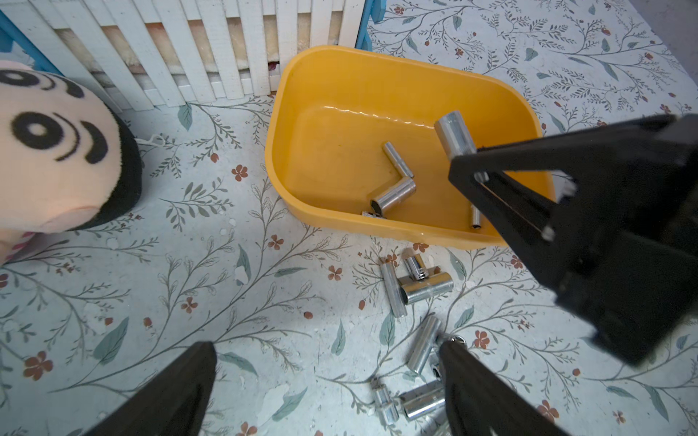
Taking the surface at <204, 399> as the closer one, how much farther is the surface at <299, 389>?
Around 11.1 cm, I think.
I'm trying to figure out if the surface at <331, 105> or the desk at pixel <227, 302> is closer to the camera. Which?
The desk at pixel <227, 302>, it seems.
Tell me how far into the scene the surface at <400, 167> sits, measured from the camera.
That's 26.1 cm.
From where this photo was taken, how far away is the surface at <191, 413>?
About 8.1 cm from the camera.
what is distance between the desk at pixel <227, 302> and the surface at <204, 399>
Roughly 13.3 cm in a straight line.
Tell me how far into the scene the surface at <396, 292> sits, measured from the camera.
Approximately 22.7 cm.
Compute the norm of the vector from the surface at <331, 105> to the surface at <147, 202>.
My estimate is 20.8 cm.
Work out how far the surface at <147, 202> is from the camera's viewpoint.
Looks like 23.1 cm.
